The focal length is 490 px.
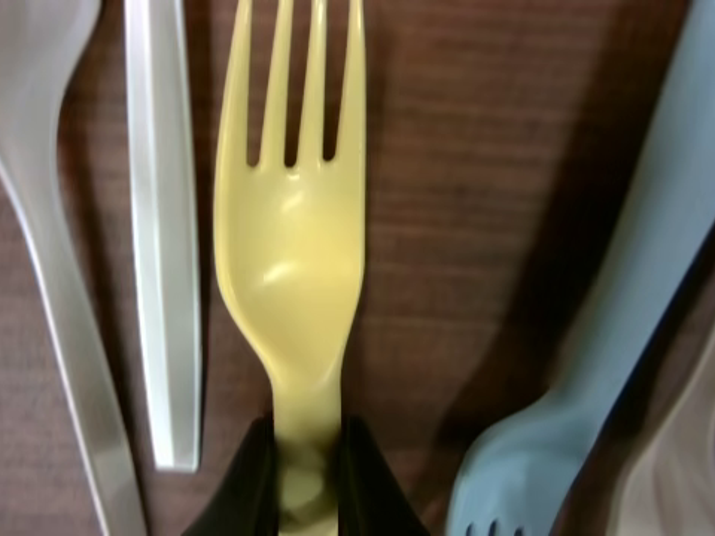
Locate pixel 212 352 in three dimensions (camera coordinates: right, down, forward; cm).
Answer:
(-2.8, 1.6, 9.1)

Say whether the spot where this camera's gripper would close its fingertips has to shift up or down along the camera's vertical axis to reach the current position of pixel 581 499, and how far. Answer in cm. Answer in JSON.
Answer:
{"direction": "down", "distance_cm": 1.7}

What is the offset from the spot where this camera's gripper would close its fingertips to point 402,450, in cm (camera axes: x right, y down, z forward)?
(2.0, 0.4, 0.8)

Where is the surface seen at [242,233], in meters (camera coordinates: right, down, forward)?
(-0.019, -0.006, 0.078)

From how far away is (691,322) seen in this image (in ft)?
0.326

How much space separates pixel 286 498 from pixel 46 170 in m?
0.072

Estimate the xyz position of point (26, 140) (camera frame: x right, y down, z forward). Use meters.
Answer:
(-0.054, -0.021, 0.073)

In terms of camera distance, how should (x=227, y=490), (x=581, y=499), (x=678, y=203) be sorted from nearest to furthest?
(x=227, y=490) < (x=678, y=203) < (x=581, y=499)

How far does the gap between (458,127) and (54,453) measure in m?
0.101

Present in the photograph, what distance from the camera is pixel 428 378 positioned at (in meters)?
0.097

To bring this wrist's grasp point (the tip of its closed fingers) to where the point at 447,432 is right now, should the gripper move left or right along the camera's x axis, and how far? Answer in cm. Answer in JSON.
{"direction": "right", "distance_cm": 2.9}

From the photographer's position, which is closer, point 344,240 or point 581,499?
point 344,240

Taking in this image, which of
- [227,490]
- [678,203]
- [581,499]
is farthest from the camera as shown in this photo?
[581,499]

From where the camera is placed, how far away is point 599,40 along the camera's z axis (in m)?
0.081

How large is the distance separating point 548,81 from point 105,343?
91mm

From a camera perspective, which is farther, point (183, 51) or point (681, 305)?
point (681, 305)

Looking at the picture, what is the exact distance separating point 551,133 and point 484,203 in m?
0.016

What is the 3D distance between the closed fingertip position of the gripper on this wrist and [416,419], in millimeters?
23

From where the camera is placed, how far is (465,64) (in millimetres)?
80

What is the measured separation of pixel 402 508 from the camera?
0.061 meters

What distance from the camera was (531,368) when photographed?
9.9cm

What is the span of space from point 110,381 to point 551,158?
3.58 inches

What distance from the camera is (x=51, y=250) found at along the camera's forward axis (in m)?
0.080

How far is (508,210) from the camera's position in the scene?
88 millimetres

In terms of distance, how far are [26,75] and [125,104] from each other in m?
0.015

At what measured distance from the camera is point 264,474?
6.8 centimetres
